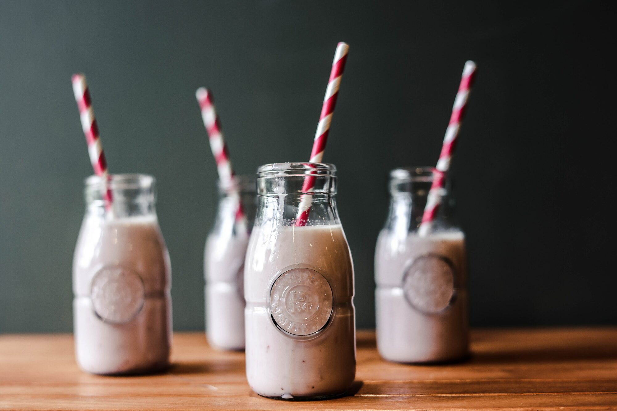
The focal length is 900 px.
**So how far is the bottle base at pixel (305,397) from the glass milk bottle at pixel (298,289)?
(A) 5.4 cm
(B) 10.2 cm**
A

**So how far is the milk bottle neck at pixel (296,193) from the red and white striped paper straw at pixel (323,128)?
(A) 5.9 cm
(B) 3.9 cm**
B

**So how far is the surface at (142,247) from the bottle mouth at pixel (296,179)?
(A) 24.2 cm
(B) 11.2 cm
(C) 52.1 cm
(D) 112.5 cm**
B

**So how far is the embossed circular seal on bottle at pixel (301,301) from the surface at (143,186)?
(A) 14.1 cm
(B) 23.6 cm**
A

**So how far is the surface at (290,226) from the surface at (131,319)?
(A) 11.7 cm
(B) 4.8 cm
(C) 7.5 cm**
A

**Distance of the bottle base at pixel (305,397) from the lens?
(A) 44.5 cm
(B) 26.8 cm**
A

